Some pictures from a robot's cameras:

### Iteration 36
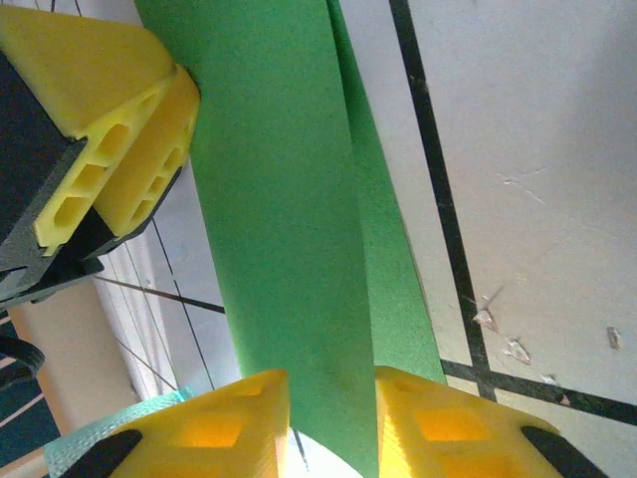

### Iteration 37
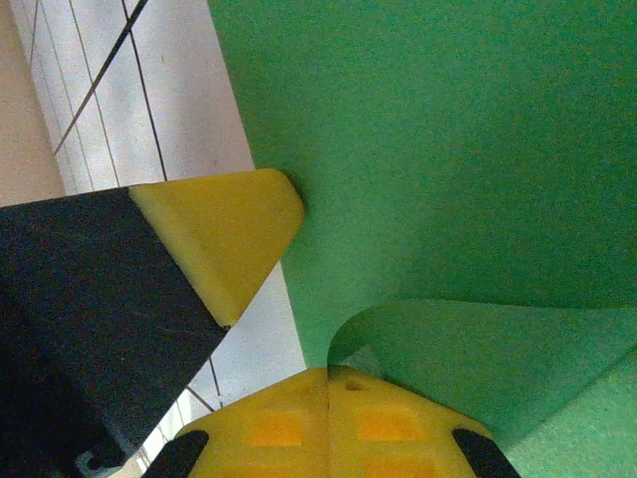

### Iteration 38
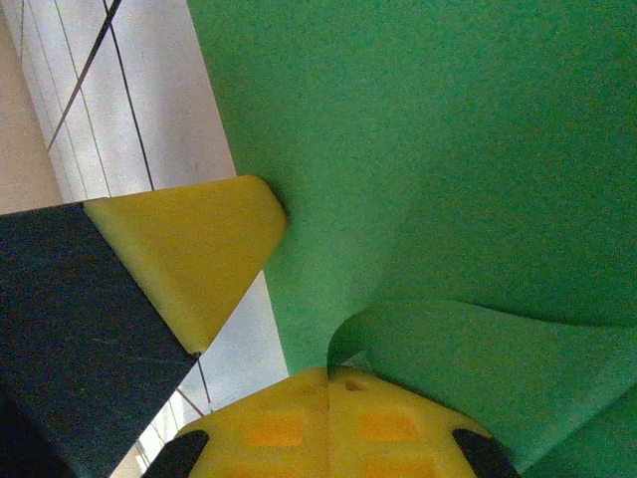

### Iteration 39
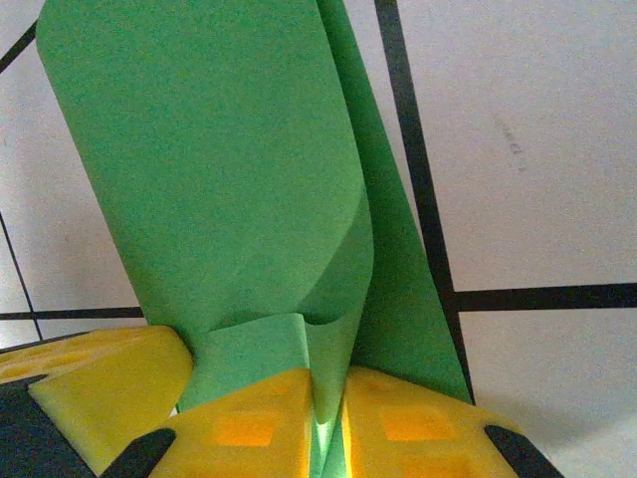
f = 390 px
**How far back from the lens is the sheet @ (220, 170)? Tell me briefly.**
Roughly 0.097 metres.

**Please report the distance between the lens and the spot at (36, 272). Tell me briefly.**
0.175 metres, roughly.

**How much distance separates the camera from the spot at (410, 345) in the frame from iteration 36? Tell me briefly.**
Close to 0.097 metres.

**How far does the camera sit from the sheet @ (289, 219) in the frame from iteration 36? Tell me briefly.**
0.118 metres.

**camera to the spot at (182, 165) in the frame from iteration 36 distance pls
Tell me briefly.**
It's about 0.173 metres away.

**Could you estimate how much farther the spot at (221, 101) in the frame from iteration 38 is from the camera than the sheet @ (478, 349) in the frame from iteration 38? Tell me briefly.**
I'd say 0.045 metres.

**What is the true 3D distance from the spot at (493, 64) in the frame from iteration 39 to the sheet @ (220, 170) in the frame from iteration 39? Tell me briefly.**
roughly 0.064 metres

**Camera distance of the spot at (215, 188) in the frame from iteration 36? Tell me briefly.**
Its depth is about 0.151 metres.

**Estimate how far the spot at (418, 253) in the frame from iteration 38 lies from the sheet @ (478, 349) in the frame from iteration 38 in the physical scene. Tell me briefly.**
Straight line: 0.018 metres.

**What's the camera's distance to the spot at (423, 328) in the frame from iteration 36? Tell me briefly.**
Depth: 0.092 metres.

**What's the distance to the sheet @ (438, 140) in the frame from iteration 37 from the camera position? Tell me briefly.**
The depth is 0.070 metres.

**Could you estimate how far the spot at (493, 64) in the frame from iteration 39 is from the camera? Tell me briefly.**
Looks like 0.062 metres.

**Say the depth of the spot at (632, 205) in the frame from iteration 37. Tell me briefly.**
0.050 metres from the camera.

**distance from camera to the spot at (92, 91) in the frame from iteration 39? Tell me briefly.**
Estimated at 0.118 metres.

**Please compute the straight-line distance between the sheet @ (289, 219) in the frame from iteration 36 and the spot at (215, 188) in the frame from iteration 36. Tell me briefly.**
0.047 metres

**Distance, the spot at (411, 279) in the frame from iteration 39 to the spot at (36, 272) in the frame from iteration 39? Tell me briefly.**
Looks like 0.175 metres.

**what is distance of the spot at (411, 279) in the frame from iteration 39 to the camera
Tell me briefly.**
About 0.077 metres.

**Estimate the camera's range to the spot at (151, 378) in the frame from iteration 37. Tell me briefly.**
I'd say 0.079 metres.

